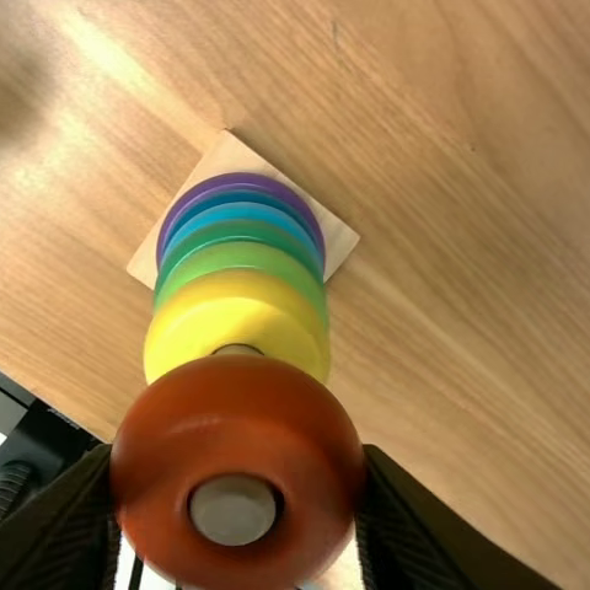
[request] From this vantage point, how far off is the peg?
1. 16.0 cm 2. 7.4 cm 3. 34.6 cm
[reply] 2.
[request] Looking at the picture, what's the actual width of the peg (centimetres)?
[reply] 1.3 cm
